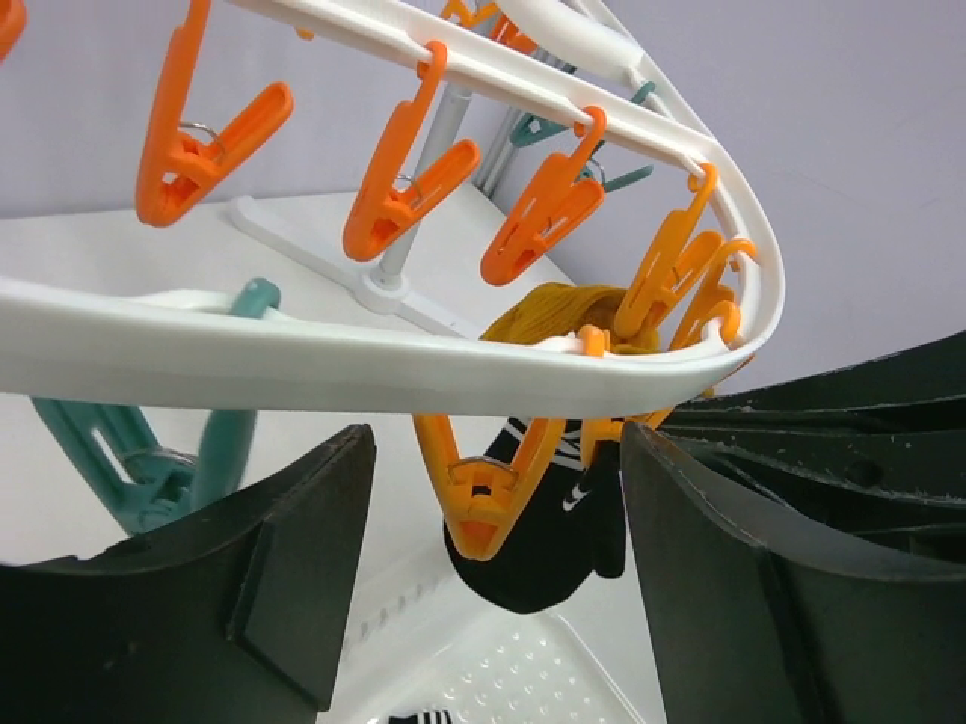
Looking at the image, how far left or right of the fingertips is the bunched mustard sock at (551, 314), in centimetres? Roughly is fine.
About 3 centimetres to the right, I think.
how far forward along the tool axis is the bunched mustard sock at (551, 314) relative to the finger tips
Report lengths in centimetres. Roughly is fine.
Looks like 12 centimetres.
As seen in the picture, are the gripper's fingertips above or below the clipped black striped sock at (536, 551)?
In the picture, the gripper's fingertips are above the clipped black striped sock at (536, 551).
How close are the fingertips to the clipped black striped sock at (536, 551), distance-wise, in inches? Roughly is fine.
About 4 inches.
